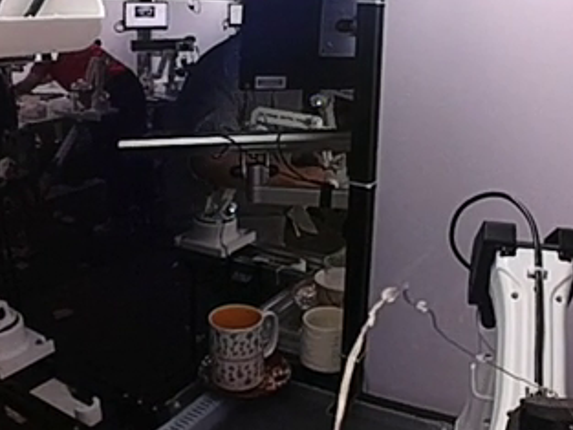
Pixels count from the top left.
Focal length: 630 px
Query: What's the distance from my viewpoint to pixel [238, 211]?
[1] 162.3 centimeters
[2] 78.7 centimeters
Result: 1
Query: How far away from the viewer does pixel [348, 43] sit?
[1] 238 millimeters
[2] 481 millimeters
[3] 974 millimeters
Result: 3
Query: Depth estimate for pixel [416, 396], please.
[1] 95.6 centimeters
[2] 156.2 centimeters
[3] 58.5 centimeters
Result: 1
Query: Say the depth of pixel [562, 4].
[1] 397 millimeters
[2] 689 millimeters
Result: 2
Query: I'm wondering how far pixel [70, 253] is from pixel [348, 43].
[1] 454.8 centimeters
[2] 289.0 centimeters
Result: 2
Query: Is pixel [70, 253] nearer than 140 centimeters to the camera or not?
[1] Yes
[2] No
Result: 2
